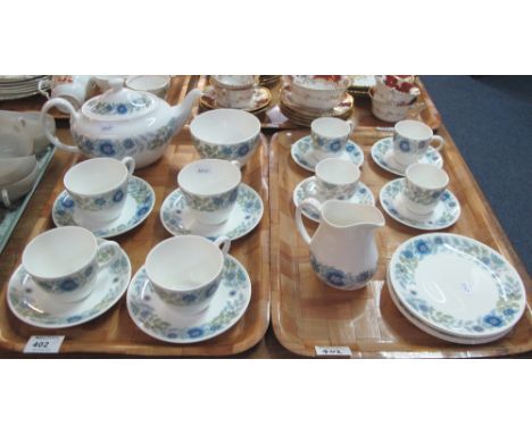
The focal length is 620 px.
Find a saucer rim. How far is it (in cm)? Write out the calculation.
Position in the image: (192, 339)
Edge pixels: (131, 319), (250, 302)
Size in pixels = √((250 - 131)² + (319 - 302)²) = 120 px
Physical size ≈ 14.3 cm
Depth = focal length · physical size / size in pixels = 620 · 14.3 / 120 = 73.9 cm
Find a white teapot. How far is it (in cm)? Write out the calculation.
Position in the image: (122, 124)
Edge pixels: (42, 127), (185, 120)
Size in pixels = √((185 - 42)² + (127 - 120)²) = 143 px
Physical size ≈ 20.4 cm
Depth = focal length · physical size / size in pixels = 620 · 20.4 / 143 = 88.4 cm
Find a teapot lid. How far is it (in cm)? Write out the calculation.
Position in the image: (118, 103)
Edge pixels: (82, 108), (155, 99)
Size in pixels = √((155 - 82)² + (108 - 99)²) = 74 px
Physical size ≈ 10.4 cm
Depth = focal length · physical size / size in pixels = 620 · 10.4 / 74 = 87.1 cm
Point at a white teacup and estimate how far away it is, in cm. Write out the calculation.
Position in the image: (66, 261)
Edge pixels: (24, 267), (118, 250)
Size in pixels = √((118 - 24)² + (267 - 250)²) = 96 px
Physical size ≈ 11.5 cm
Depth = focal length · physical size / size in pixels = 620 · 11.5 / 96 = 74.3 cm
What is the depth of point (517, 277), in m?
0.767
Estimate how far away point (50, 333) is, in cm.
70.8
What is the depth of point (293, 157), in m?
0.987
